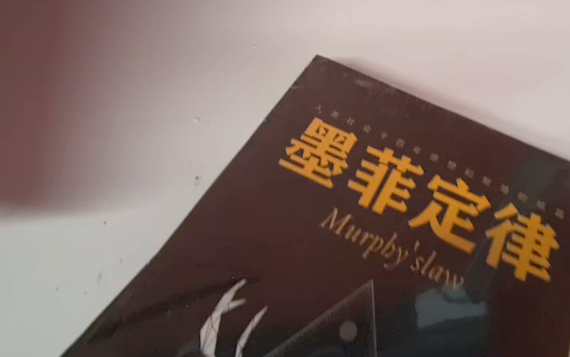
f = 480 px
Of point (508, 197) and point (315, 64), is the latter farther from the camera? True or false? True
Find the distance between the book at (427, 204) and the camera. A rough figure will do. About 20 centimetres
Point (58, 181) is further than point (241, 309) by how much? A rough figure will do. About 7 centimetres
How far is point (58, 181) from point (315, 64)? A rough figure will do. About 12 centimetres
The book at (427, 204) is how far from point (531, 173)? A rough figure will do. About 5 centimetres
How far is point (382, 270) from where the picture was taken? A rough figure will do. About 18 centimetres
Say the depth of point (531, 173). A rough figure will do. About 19 centimetres
